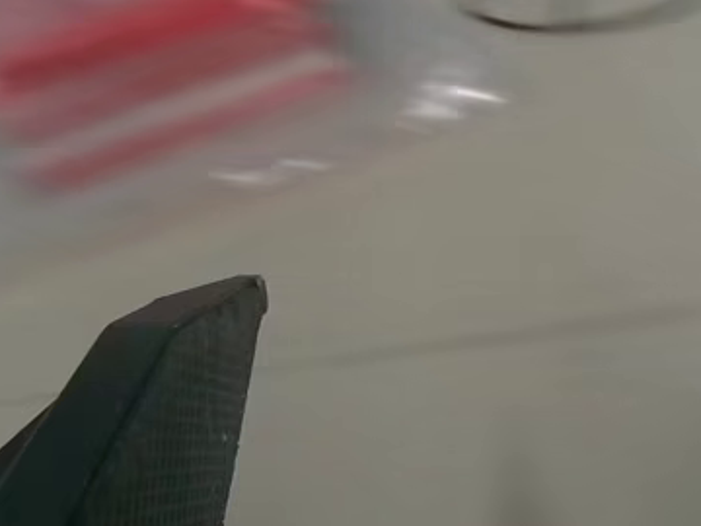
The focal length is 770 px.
<question>How far does the camera sit from the point at [187, 20], in centimetres? Digits only.</question>
<answer>35.7</answer>
<question>I need to know which is nearer the camera, the point at [166, 112] or the point at [0, 474].</question>
<answer>point at [0, 474]</answer>
<question>please estimate depth for the point at [466, 24]
Use centimetres. Digits only.</question>
<answer>42.1</answer>
<question>What's the range from the camera to the point at [583, 18], in centimetres? Digits only.</question>
<answer>39.4</answer>
<question>Quick check: how far is the point at [308, 94] from the point at [0, 474], in centimetres? Digits only.</question>
<answer>31.0</answer>
<question>Find the distance between the point at [308, 94] and the camera. Use centimetres. Digits only.</question>
<answer>35.9</answer>
<question>How far is the point at [583, 18] located from the point at [32, 187], in centimetres? Digits only.</question>
<answer>28.5</answer>
